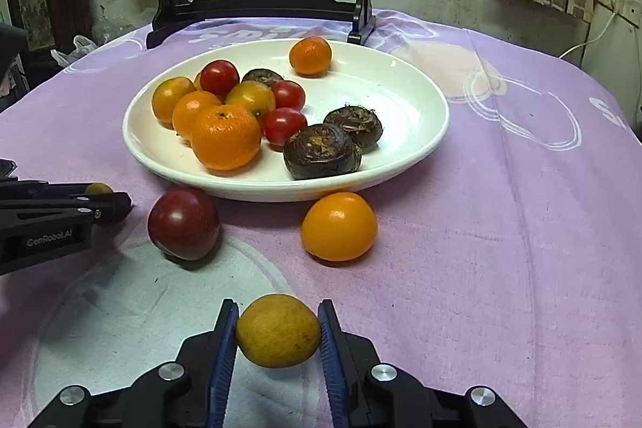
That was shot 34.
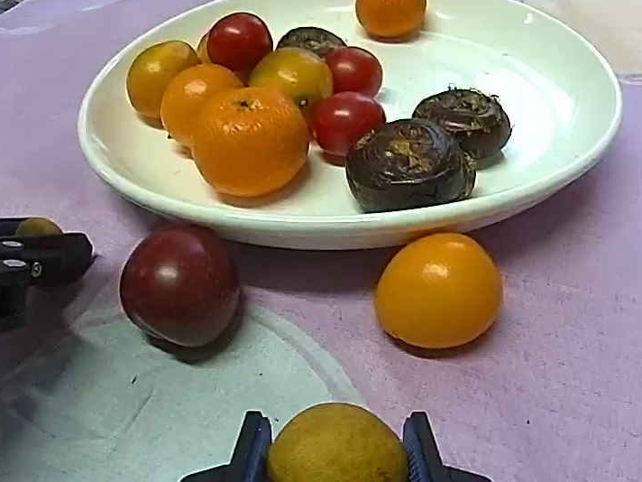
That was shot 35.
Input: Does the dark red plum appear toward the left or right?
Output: left
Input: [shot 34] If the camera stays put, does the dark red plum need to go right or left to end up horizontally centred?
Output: right
